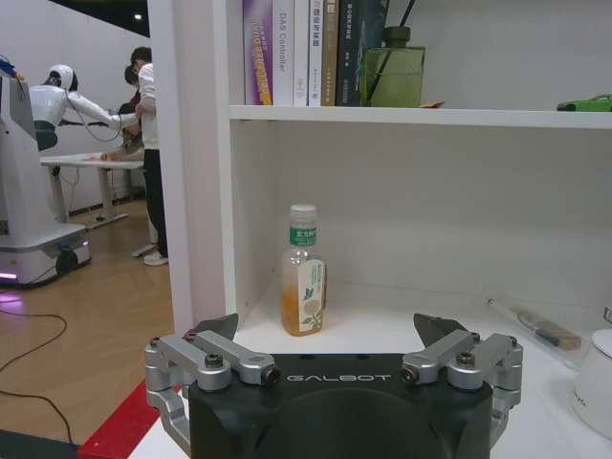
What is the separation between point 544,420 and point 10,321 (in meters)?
2.503

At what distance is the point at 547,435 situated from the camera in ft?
1.316

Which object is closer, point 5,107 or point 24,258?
point 5,107

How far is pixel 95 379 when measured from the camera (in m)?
1.615

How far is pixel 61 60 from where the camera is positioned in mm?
3862

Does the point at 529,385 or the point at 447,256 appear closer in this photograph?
the point at 529,385

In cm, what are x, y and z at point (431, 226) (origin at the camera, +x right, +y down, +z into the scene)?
(24.2, -1.7, 73.2)

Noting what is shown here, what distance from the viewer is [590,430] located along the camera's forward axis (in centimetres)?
42.1

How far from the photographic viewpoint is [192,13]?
2.350 feet

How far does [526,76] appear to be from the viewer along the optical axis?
0.631 m

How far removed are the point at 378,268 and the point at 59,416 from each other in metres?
1.398

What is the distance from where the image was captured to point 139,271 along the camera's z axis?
2761 mm

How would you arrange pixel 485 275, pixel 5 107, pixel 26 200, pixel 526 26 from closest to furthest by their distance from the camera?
pixel 526 26, pixel 485 275, pixel 5 107, pixel 26 200

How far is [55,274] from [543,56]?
2936 millimetres

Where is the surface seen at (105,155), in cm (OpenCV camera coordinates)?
(-173.2, -68.5, 320.6)

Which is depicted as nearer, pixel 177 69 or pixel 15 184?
pixel 177 69

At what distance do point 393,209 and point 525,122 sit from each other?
0.321m

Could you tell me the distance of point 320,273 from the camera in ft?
1.891

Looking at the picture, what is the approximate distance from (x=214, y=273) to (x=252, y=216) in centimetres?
28.6

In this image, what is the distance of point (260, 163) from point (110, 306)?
6.560ft

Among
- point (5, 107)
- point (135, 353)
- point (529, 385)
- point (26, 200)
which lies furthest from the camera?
point (26, 200)

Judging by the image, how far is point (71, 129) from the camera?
3.977m

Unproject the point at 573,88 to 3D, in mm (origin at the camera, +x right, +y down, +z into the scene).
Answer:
(444, -245, 623)
